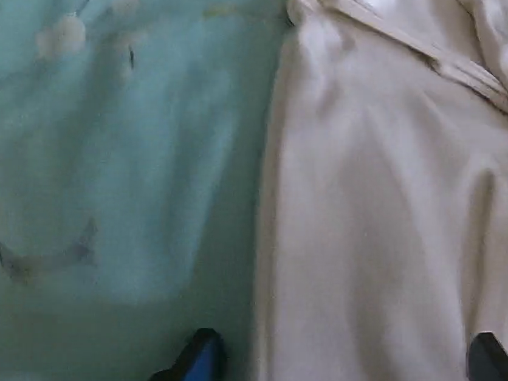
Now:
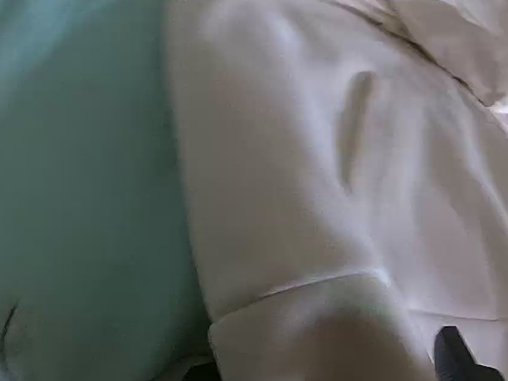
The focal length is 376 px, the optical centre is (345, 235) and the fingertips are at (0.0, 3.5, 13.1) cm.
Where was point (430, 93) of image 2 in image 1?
out of view
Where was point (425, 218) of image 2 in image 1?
out of view
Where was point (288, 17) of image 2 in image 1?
[412, 109]
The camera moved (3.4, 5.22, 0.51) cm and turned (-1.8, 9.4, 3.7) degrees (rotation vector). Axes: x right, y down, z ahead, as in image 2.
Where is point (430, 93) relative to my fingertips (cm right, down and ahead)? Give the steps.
In image 1: out of view, so can't triangulate
Depth ~ 25.2 cm
Right of the camera ~ 6.1 cm
Down from the camera ~ -10.1 cm
Offset = (right, down, depth) - fingertips = (6.1, -10.1, 25.2) - (0.0, 3.5, 13.1) = (6.1, -13.6, 12.1) cm
Is that point where the fingertips would close? no
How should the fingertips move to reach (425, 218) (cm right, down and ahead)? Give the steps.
In image 1: out of view, so can't triangulate
Depth ~ 19.8 cm
Right of the camera = (x - centre x) * depth / focal length = (425 - 345) * 19.8 / 376 = 4.2 cm
Down from the camera = (y - centre y) * depth / focal length = (218 - 235) * 19.8 / 376 = -0.9 cm
Offset = (right, down, depth) - fingertips = (4.2, -0.9, 19.8) - (0.0, 3.5, 13.1) = (4.2, -4.4, 6.7) cm
Is that point where the fingertips would close? no
